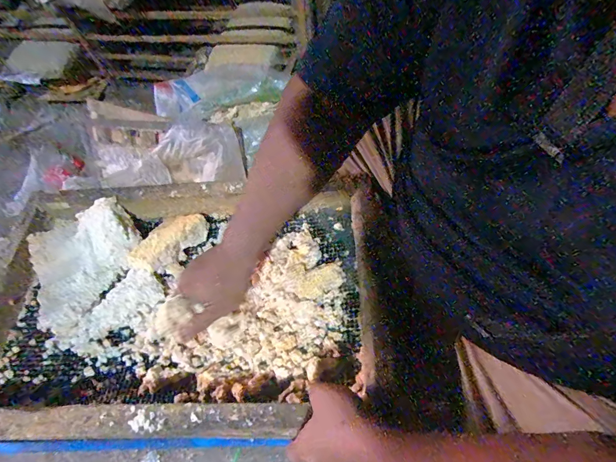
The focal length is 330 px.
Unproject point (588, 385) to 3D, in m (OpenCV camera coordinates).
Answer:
(0.242, 0.134, 0.288)

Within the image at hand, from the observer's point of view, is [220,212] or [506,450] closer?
[506,450]

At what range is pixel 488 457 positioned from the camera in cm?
30.2

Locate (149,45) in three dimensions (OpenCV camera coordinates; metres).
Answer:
(-0.524, -0.614, 1.105)

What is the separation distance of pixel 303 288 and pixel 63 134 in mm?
1375

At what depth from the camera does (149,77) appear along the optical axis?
50.50 inches

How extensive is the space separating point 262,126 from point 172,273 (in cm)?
39.4

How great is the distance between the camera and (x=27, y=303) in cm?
54.8

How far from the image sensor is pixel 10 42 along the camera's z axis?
3.918 feet

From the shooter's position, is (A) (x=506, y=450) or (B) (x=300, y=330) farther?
(B) (x=300, y=330)

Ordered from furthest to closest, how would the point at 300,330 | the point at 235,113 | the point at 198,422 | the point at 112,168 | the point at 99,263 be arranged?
the point at 112,168, the point at 235,113, the point at 99,263, the point at 300,330, the point at 198,422

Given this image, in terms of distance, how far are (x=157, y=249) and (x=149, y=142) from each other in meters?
0.456

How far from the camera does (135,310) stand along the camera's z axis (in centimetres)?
52.9

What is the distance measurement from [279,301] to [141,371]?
0.737 feet

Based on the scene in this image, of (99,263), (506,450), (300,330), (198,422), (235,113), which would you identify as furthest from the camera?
(235,113)

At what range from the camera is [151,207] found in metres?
0.592

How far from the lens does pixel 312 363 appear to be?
46.1 centimetres

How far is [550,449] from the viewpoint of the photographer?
0.279 metres

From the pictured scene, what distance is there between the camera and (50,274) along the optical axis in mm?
553

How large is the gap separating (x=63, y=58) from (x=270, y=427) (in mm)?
1522

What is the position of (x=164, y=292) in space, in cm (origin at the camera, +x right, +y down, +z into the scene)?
(-23.7, 10.1, 54.9)

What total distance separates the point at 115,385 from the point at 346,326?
34.4 centimetres

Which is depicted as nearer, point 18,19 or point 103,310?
point 103,310
